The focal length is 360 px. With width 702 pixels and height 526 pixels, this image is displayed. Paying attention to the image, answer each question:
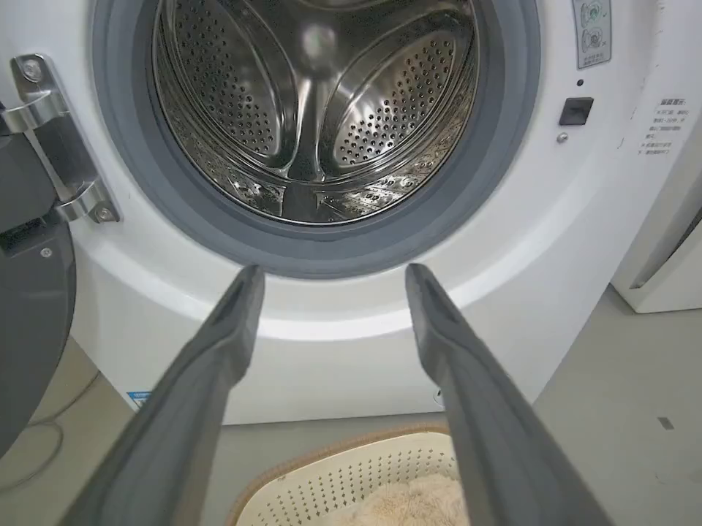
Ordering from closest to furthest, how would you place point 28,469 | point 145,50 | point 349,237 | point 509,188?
point 145,50
point 509,188
point 349,237
point 28,469

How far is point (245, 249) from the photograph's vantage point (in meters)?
0.361

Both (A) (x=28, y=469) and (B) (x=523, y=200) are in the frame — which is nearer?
(B) (x=523, y=200)

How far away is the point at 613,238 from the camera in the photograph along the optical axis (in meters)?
0.355

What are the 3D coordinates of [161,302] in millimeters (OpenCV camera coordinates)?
(-202, 43, 375)

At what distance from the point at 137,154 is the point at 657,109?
1.369 ft

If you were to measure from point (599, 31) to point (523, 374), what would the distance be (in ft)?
1.389

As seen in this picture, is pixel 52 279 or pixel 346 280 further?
pixel 346 280

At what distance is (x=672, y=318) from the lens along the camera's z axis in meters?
0.740

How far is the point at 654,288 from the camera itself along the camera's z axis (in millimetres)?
689

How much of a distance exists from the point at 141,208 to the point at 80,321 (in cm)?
16.9

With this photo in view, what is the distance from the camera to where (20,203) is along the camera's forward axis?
0.243 m

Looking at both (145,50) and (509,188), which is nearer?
(145,50)

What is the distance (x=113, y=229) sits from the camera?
0.335m

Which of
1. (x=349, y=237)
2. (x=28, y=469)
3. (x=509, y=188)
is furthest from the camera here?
(x=28, y=469)

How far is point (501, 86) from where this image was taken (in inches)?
10.95

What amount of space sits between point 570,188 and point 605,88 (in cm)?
8.9

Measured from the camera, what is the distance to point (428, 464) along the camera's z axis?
44.6 cm

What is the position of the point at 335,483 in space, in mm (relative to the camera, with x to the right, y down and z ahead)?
(-20, 267, 436)

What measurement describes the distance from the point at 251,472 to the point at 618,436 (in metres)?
0.574

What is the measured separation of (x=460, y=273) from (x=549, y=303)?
0.369ft

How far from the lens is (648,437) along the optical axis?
0.563 meters

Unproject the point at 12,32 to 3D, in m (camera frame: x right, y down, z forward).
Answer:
(-0.235, -0.160, 0.225)
